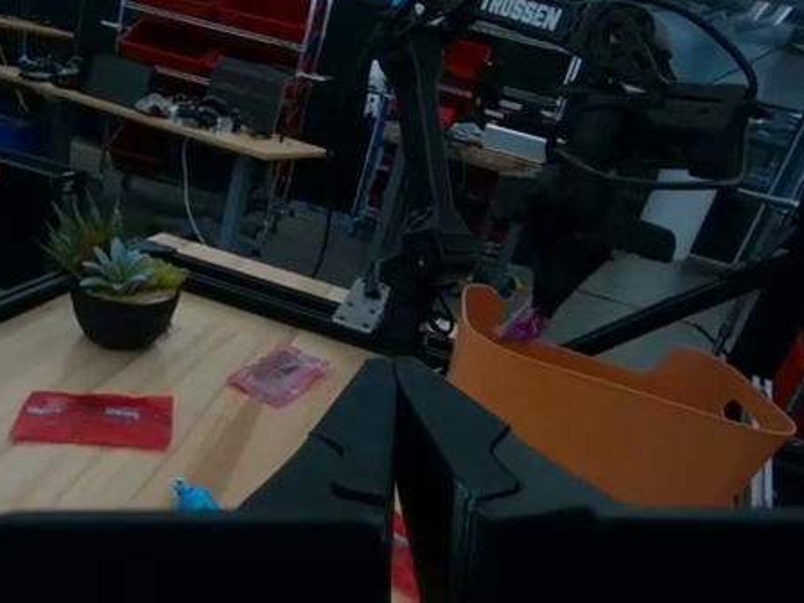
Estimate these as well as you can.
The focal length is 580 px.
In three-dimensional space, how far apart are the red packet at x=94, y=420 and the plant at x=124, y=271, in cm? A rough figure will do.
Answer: About 14 cm
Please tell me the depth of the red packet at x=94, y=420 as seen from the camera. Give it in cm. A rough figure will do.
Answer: About 45 cm
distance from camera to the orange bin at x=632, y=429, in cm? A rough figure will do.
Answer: About 46 cm
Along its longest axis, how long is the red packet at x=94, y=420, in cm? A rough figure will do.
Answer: About 11 cm
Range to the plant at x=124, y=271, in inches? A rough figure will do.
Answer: About 20 in
